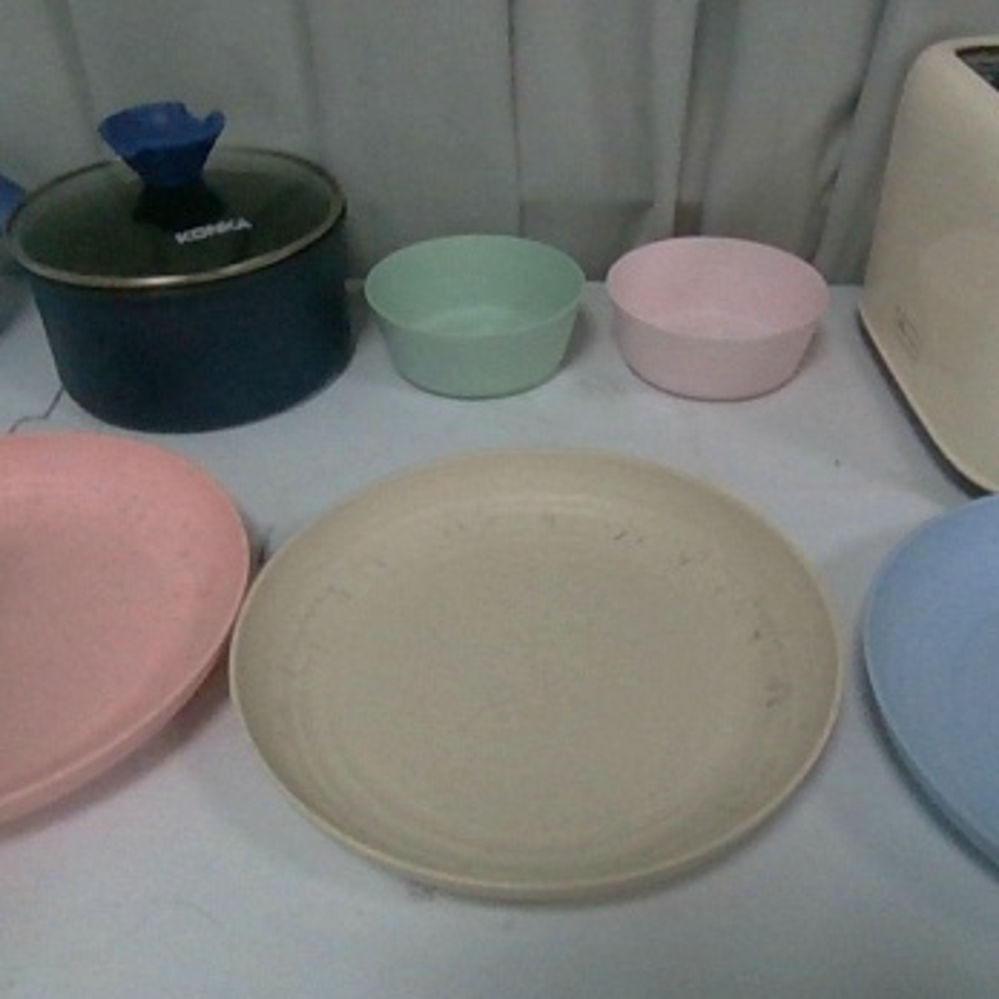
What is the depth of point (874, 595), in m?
0.441
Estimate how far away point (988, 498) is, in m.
0.492
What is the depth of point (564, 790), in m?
0.393
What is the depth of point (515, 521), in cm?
50.2
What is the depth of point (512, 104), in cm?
62.7
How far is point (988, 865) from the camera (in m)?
0.358
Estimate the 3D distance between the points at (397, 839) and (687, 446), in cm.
27.1
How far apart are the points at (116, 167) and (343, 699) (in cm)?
33.9
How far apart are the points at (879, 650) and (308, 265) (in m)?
0.318
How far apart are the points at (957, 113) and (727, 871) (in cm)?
39.3
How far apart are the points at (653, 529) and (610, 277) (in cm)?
17.5
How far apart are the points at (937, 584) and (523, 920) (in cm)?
22.6
